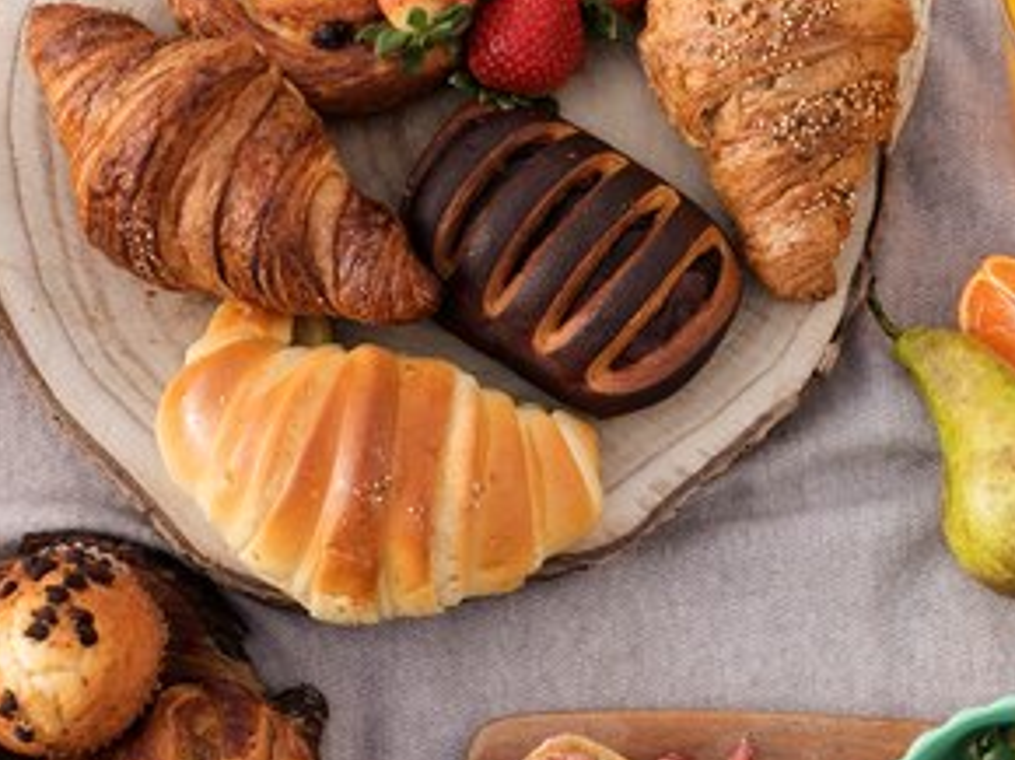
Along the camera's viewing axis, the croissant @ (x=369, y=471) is 37.8in out.
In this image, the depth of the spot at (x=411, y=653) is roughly 40.5in.
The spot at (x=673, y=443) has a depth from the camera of 39.7in.
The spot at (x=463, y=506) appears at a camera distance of 38.1in.
